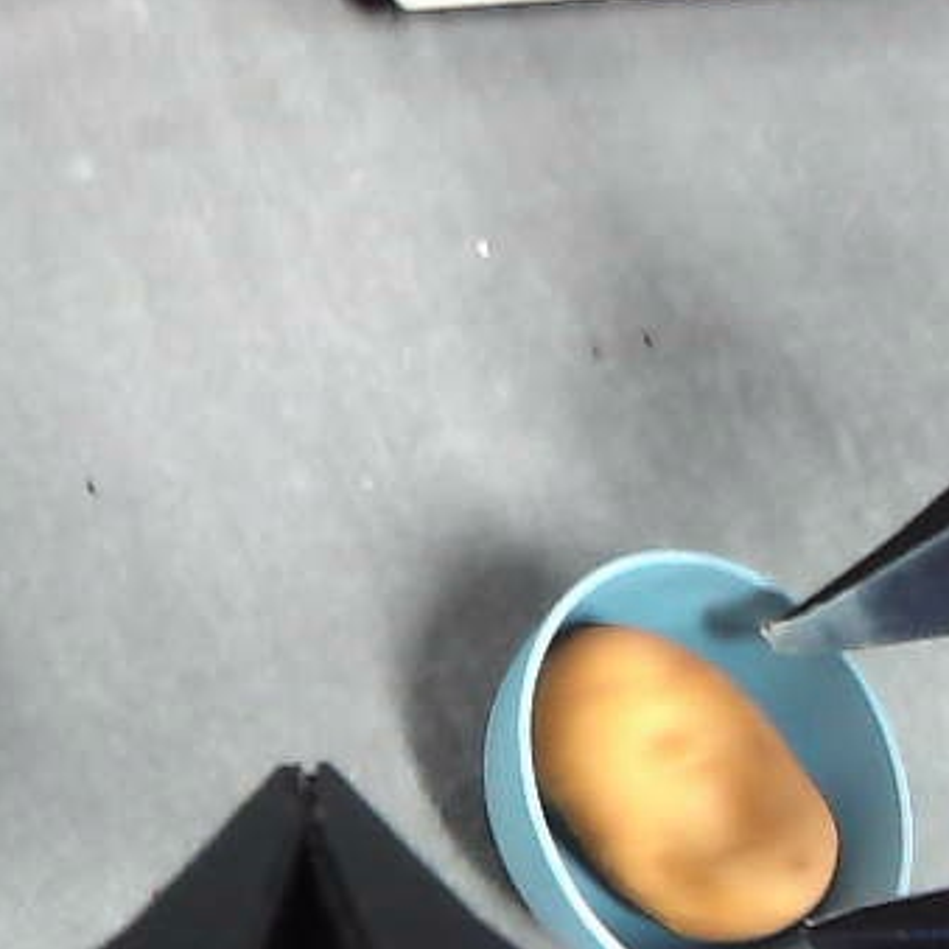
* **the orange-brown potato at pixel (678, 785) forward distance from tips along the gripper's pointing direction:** 18.4 centimetres
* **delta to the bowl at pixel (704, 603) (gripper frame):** 11.4 centimetres to the right, 7.1 centimetres down, 23.1 centimetres forward
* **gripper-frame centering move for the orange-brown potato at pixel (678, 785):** 9.7 centimetres to the right, 10.2 centimetres down
